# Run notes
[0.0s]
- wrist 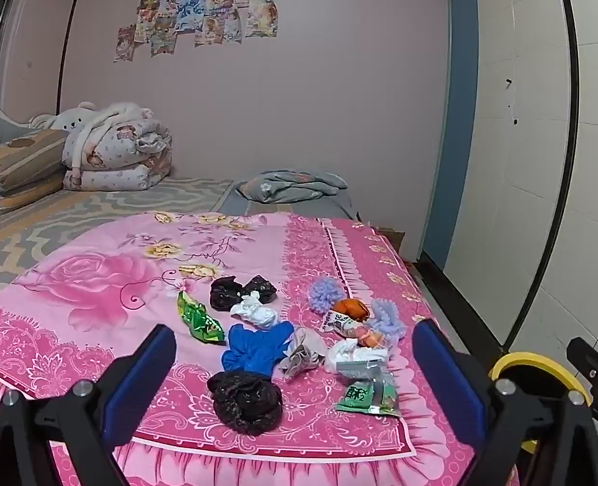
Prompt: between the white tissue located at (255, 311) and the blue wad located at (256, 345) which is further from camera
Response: The white tissue.

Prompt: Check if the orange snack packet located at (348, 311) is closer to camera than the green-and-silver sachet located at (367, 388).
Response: No.

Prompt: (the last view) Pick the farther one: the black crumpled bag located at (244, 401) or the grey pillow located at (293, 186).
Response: The grey pillow.

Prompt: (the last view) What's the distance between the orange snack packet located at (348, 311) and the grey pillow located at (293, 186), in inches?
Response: 41.3 inches.

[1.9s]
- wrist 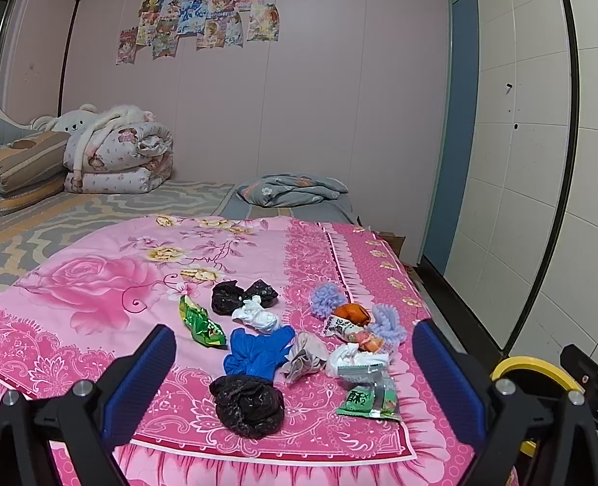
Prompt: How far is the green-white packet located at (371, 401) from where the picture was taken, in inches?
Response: 11.6 inches.

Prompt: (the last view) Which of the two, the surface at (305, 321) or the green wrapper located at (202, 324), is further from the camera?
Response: The surface at (305, 321).

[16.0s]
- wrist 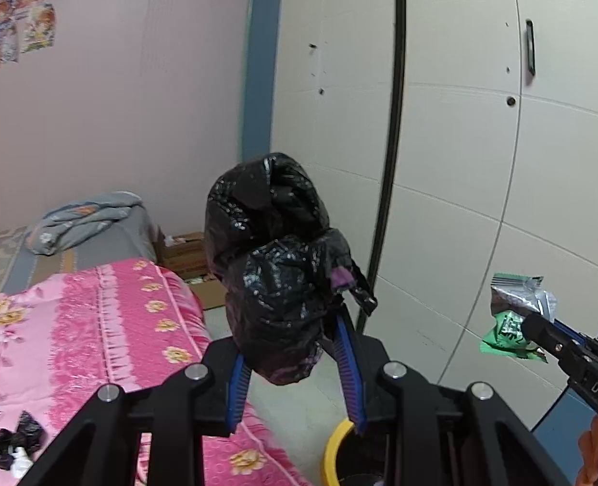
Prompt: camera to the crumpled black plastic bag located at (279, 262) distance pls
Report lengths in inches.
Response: 3.4 inches.

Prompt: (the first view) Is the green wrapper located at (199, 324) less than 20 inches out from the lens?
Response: Yes.

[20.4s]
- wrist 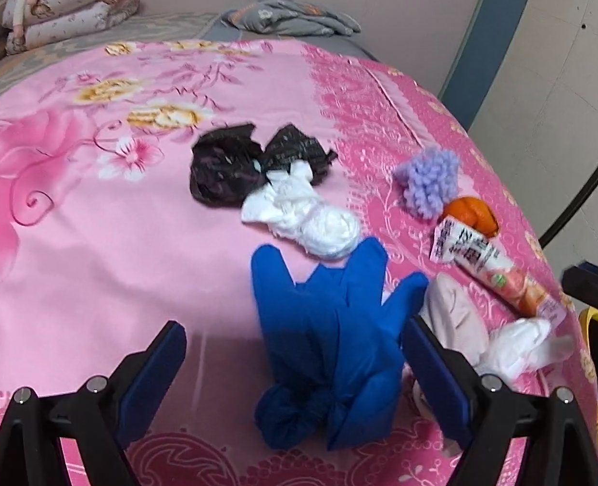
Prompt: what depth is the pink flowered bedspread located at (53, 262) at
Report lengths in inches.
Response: 5.8 inches.

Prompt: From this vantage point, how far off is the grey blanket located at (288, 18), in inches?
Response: 32.8 inches.

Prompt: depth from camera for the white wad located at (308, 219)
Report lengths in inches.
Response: 7.2 inches.

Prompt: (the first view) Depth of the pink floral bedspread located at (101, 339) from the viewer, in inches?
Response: 13.7 inches.

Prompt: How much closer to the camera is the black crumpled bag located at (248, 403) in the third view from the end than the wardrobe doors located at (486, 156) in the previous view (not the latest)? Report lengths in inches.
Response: 13.6 inches.

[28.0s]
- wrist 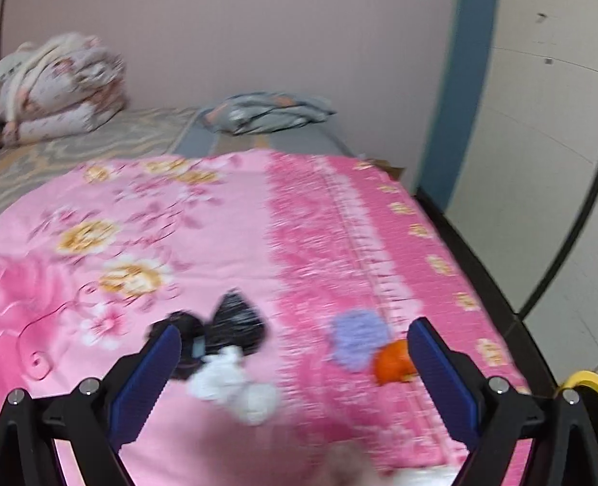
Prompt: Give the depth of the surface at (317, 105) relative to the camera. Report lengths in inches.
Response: 50.2 inches.

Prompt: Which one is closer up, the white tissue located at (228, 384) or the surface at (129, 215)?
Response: The white tissue located at (228, 384).

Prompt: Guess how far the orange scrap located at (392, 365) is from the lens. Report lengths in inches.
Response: 9.8 inches.

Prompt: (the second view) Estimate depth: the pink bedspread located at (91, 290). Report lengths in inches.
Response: 18.1 inches.

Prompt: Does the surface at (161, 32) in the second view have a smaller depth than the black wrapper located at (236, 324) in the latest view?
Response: No.

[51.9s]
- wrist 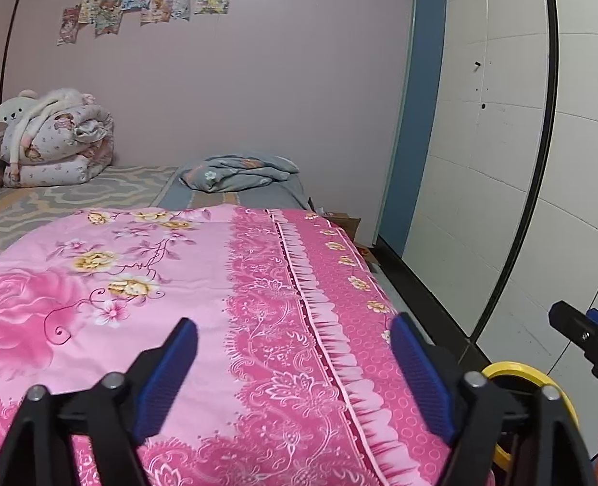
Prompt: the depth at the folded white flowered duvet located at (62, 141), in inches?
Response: 39.1 inches.

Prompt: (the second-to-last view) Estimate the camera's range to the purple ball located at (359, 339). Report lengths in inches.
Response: 10.1 inches.

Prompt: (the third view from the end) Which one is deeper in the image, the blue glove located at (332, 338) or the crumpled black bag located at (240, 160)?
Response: The crumpled black bag.

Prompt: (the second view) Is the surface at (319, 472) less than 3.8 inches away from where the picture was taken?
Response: No.

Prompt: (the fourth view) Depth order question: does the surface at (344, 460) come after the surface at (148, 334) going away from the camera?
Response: No.

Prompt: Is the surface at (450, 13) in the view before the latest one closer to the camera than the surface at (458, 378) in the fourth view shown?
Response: No.

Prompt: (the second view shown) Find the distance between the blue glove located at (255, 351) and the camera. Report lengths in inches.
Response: 14.4 inches.

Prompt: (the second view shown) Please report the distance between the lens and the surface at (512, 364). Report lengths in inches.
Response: 17.7 inches.

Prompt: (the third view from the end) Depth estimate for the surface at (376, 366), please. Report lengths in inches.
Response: 4.6 inches.

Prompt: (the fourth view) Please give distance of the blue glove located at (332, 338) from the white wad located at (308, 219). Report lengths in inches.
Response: 3.2 inches.

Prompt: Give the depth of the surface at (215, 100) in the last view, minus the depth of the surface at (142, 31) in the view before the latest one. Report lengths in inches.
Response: 16.9 inches.

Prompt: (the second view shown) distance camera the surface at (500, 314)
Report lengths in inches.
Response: 41.9 inches.

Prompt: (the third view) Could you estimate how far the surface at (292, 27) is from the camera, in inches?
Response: 43.6 inches.

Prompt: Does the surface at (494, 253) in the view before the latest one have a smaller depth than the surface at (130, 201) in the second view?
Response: Yes.

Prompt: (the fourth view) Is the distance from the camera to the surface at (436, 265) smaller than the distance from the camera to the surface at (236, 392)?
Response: No.

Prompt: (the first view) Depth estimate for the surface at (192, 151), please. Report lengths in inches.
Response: 72.9 inches.

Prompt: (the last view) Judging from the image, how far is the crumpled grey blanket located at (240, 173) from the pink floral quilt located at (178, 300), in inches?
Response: 37.3 inches.

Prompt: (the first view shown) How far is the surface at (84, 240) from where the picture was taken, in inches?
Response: 25.3 inches.

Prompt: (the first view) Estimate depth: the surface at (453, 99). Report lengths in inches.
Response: 61.4 inches.

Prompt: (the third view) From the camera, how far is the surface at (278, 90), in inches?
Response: 50.9 inches.

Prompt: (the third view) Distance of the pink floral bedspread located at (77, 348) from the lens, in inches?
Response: 17.1 inches.

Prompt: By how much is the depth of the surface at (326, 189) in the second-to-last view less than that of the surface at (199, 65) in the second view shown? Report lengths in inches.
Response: 41.6 inches.

